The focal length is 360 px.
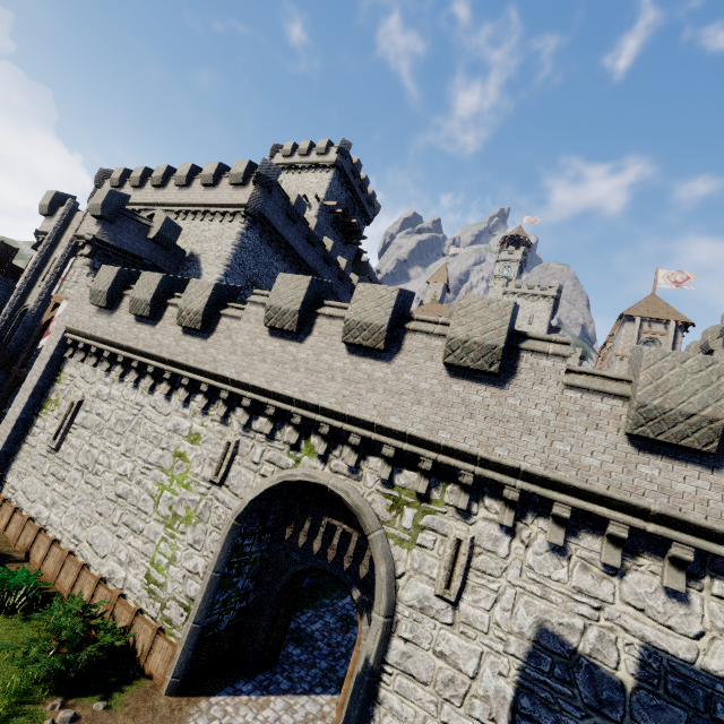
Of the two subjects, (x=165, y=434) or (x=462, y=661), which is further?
(x=165, y=434)

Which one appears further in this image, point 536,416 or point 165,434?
point 165,434

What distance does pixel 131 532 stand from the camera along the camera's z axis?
1205 centimetres

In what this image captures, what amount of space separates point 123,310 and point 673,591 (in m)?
19.3

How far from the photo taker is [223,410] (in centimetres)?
1203

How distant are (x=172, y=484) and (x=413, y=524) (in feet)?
27.0

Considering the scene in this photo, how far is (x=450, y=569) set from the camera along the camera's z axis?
26.9 ft

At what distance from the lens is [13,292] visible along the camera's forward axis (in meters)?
26.1

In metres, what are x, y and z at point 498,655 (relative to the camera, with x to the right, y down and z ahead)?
(2.81, 6.04, 7.45)

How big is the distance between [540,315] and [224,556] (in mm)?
77776

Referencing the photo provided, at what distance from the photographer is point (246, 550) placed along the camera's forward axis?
1147 centimetres

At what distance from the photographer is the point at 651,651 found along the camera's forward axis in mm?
6680

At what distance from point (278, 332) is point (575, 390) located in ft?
27.8

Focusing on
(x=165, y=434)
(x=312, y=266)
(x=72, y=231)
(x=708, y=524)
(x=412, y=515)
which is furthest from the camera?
(x=312, y=266)

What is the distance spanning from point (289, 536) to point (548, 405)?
312 inches

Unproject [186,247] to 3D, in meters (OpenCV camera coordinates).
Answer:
(-12.78, -8.34, 26.30)

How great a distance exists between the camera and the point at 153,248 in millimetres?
23891

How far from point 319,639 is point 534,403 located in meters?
13.0

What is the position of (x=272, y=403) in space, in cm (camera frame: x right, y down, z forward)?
(-274, 126, 1105)

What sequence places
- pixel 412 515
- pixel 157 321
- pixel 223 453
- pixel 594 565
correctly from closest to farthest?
pixel 594 565 < pixel 412 515 < pixel 223 453 < pixel 157 321

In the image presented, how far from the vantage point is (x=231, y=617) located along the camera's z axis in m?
11.5

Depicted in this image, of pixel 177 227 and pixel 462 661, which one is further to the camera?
pixel 177 227

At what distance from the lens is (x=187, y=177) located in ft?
91.5
